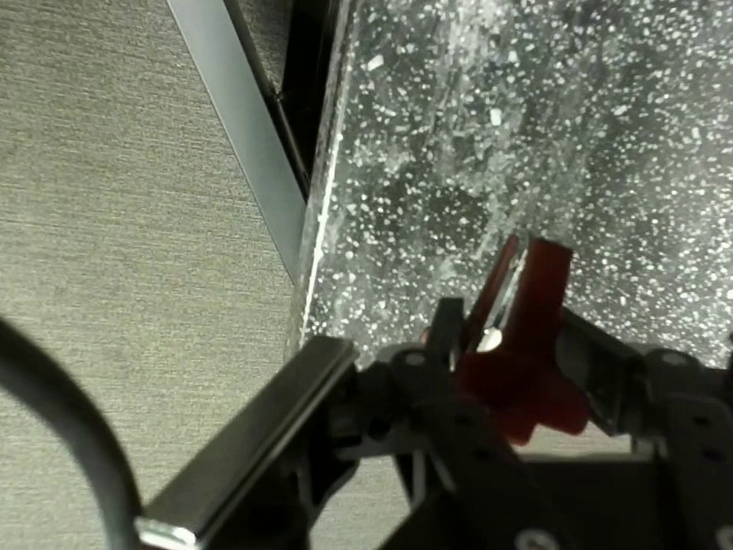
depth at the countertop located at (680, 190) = 209 millimetres
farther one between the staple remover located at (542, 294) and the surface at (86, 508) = the surface at (86, 508)
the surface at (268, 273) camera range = 1137 millimetres
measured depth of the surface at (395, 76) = 183 millimetres
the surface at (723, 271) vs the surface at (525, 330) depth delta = 85 millimetres
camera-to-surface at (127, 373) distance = 1166 millimetres
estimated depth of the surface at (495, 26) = 177 millimetres
